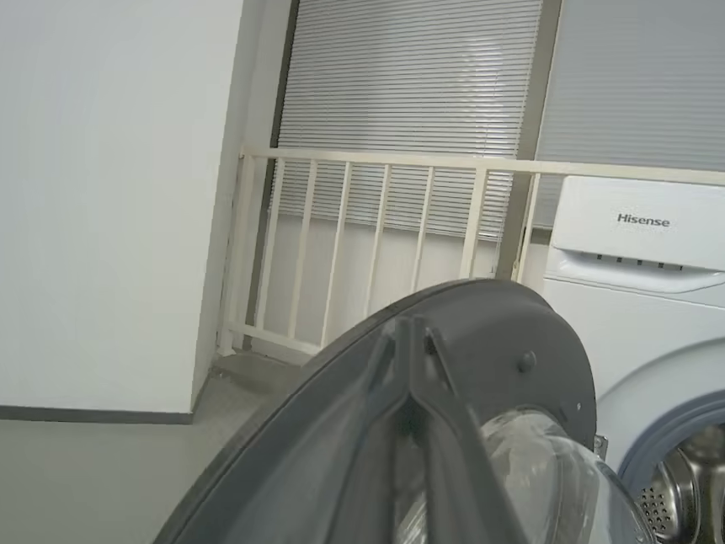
I'd like to know the distance between pixel (441, 97) and pixel (650, 502). Answer in cm. No need to be exact. Say it as you would aloud.
One hundred seventeen centimetres.
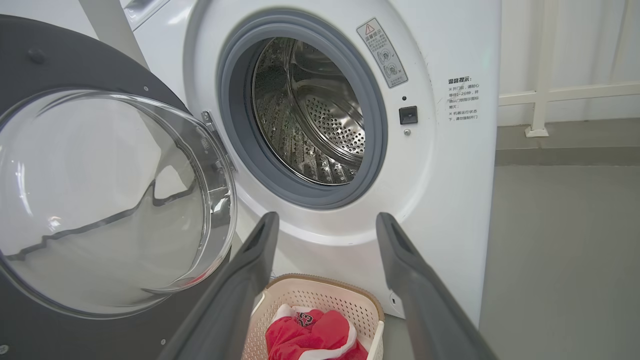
I'd like to know the distance between pixel (181, 65) and pixel (226, 53). Answer in cm. No need to be exact. Say it as you would aloud.
Ten centimetres.
